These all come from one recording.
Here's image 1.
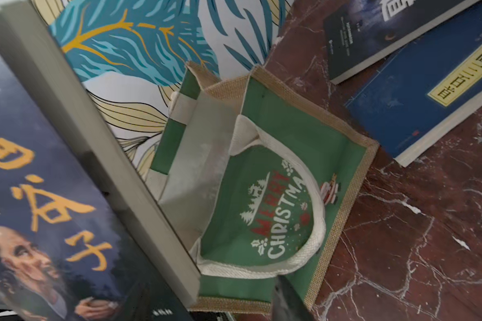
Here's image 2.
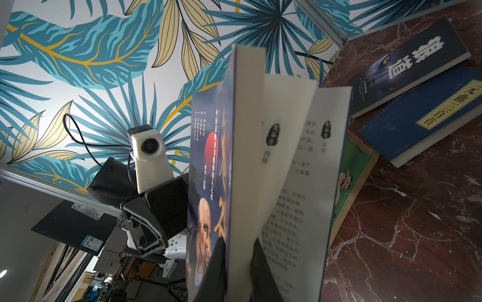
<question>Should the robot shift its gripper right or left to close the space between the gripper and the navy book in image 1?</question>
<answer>right</answer>
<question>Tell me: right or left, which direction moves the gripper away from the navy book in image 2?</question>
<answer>left</answer>
